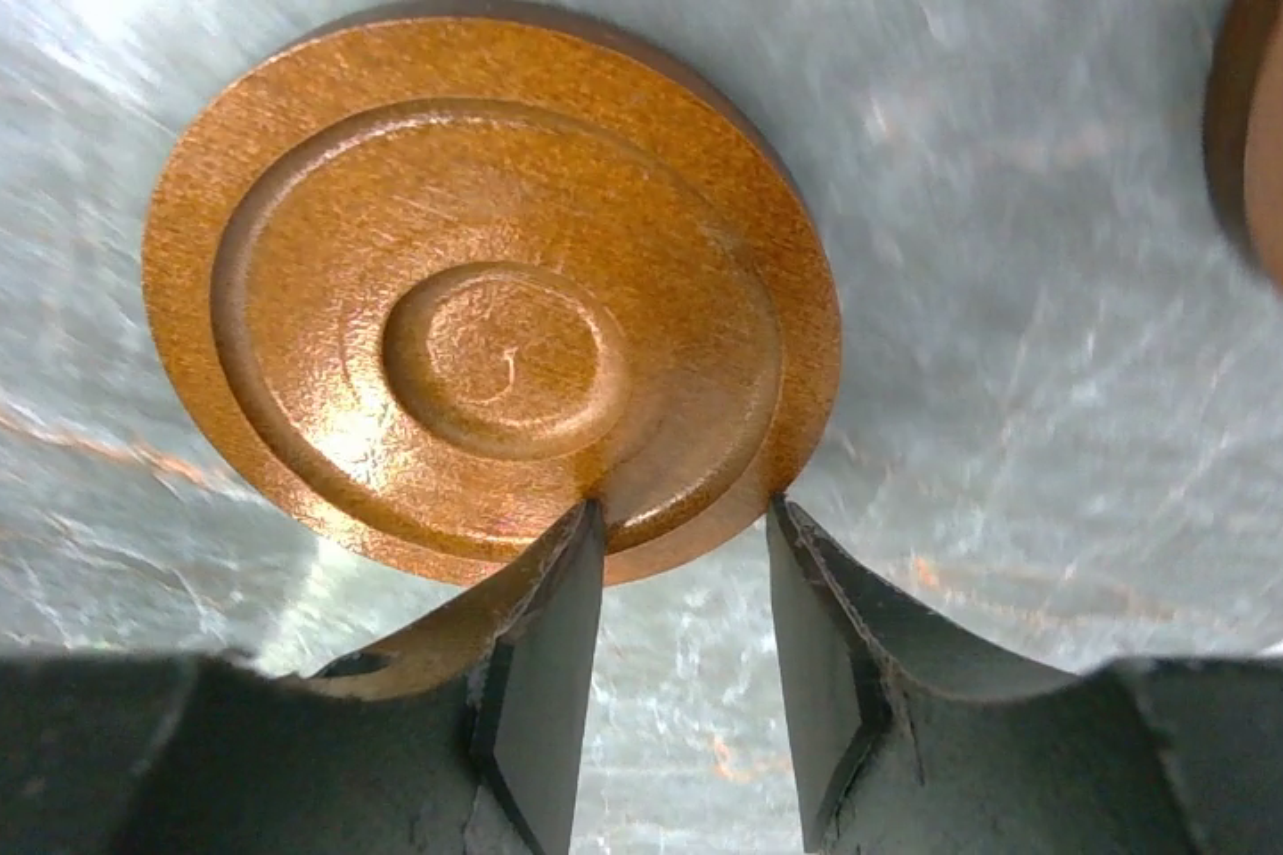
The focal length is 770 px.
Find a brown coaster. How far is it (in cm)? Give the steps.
Pixel: (494, 303)
Edges: (145, 296), (833, 288)
Span in pixels = √((833 - 145)² + (296 - 288)²) = 688 px
Real span ≈ 10.6 cm
Depth = focal length · real span / span in pixels = 770 · 10.6 / 688 = 11.9 cm
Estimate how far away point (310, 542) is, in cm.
16.8
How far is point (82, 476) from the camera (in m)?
0.154
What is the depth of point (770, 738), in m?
0.226
